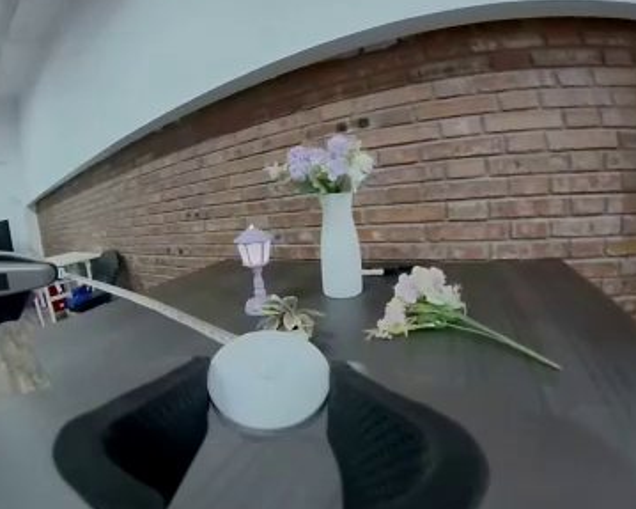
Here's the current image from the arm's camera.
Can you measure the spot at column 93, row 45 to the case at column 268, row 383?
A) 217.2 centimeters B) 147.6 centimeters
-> A
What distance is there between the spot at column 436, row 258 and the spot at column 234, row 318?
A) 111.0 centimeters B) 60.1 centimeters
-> B
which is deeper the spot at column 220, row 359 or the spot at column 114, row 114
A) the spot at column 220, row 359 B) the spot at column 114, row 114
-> B
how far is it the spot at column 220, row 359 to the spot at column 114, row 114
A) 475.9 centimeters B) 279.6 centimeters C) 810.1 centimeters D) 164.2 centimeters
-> D
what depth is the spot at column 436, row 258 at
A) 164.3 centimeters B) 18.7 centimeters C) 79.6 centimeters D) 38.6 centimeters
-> C
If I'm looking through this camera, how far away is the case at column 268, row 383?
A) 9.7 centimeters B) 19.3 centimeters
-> A
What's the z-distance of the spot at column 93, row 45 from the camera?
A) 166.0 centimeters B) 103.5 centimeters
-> B
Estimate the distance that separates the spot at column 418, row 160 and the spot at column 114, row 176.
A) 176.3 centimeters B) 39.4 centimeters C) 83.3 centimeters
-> A
